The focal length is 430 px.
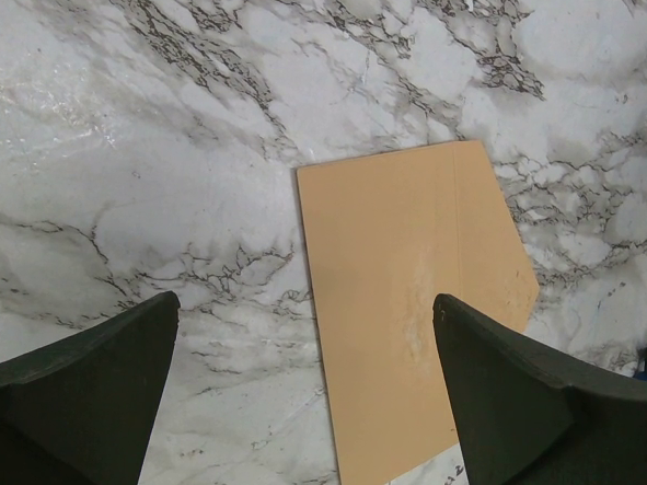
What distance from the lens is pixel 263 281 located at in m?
0.23

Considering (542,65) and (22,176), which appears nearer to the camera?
(22,176)

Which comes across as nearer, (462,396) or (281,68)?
(462,396)

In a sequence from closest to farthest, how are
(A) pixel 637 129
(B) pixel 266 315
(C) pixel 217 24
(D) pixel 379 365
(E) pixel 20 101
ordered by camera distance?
(E) pixel 20 101 → (C) pixel 217 24 → (B) pixel 266 315 → (D) pixel 379 365 → (A) pixel 637 129

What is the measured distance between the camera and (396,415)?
285 mm

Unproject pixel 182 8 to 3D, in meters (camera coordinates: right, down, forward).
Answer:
(-0.062, -0.102, 0.187)

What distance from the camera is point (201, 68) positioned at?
0.641ft

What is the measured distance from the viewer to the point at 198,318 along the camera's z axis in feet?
0.70

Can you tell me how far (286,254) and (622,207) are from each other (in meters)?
0.32

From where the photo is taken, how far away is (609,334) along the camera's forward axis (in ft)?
1.32

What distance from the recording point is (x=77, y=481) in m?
0.09

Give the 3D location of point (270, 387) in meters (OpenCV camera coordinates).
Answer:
(-0.030, 0.081, 0.239)

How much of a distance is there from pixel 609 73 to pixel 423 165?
7.91 inches

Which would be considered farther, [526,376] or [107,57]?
[107,57]

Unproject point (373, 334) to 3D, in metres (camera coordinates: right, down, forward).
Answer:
(0.031, 0.057, 0.264)

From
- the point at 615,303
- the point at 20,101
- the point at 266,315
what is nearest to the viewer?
the point at 20,101

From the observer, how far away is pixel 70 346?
9.6 centimetres

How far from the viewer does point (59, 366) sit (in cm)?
8.4

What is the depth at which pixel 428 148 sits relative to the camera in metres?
0.26

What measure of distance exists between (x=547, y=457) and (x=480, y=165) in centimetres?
23.7

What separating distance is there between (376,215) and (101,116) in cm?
14.7

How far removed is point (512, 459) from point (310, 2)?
21.2cm

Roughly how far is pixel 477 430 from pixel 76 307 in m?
0.17
